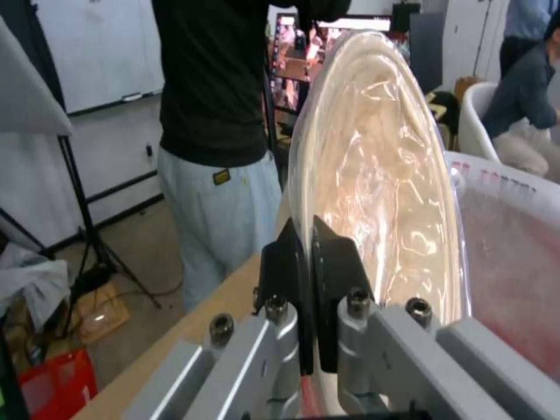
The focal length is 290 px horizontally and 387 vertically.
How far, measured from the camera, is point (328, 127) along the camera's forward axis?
165 mm

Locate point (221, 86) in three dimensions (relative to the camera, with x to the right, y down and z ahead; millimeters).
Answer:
(-151, -255, 756)

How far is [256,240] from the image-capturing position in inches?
35.66

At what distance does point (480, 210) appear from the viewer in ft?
1.21

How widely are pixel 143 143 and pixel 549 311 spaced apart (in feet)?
8.10

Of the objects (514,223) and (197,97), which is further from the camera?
(197,97)

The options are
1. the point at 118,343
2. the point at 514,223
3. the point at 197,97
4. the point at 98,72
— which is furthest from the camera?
the point at 98,72

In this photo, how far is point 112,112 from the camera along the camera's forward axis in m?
2.09

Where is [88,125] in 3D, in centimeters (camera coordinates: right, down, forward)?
(-136.1, -47.9, 202.5)

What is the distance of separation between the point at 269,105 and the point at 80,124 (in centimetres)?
171.9

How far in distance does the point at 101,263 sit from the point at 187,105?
134.7 cm

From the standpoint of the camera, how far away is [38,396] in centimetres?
93.3

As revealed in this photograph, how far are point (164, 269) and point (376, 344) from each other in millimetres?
2031

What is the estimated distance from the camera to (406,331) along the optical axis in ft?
0.25

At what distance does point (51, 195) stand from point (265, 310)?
2.55 meters

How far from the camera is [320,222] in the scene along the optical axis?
0.13 meters

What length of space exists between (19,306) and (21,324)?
0.232ft

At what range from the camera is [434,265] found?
200 mm

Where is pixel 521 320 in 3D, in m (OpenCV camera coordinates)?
(0.317, 0.105, 0.364)

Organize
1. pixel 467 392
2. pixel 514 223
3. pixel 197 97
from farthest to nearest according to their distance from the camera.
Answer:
1. pixel 197 97
2. pixel 514 223
3. pixel 467 392

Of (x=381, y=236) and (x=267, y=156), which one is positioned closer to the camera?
(x=381, y=236)

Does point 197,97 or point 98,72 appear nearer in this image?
point 197,97

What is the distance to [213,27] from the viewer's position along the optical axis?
2.276ft
